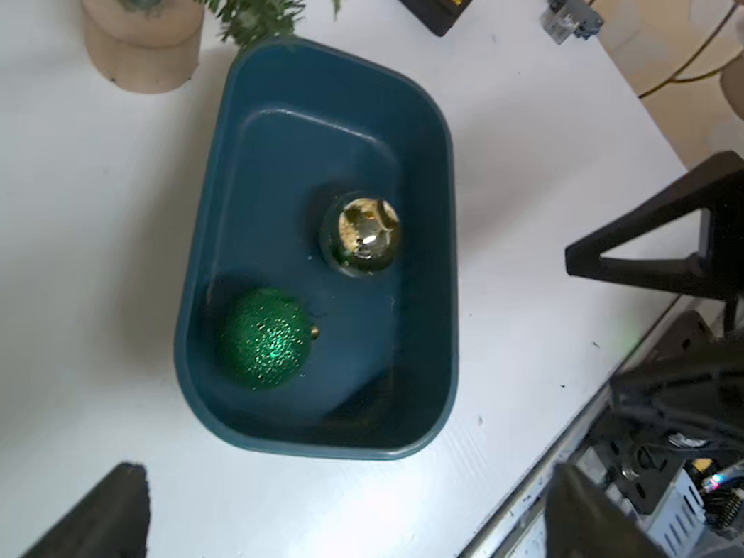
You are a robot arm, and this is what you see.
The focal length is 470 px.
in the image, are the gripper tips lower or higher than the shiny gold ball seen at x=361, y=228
In the image, the gripper tips appear lower than the shiny gold ball seen at x=361, y=228.

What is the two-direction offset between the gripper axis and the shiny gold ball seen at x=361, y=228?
Shift 0.9 cm right and 6.0 cm down.

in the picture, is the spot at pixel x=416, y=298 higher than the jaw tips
Yes.

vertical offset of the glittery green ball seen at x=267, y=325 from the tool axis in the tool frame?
Shift 8.1 cm down.

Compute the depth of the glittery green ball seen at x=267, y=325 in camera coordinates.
Looks like 26.5 cm.

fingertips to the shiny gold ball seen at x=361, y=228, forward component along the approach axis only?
21.8 cm forward.

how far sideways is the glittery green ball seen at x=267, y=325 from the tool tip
Estimate: 4.5 cm left.

